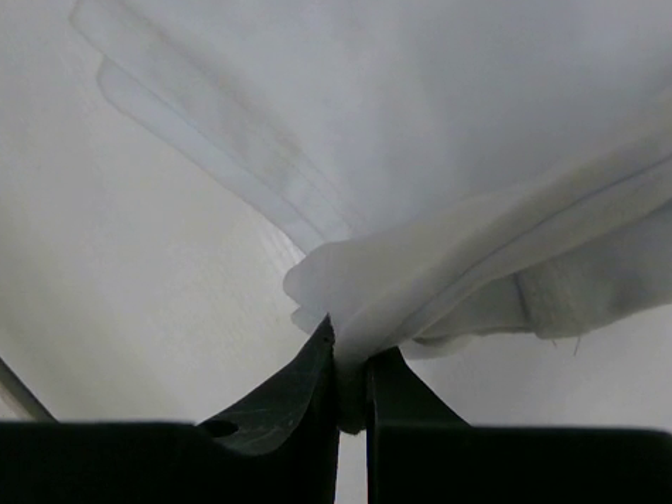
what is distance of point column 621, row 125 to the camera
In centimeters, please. 20.7 centimeters
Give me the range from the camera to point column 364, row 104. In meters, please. 0.233 meters
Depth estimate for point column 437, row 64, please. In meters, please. 0.221 meters
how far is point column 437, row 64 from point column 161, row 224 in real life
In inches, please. 6.1 inches
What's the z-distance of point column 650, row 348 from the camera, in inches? 10.4 inches
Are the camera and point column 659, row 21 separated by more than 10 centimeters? Yes
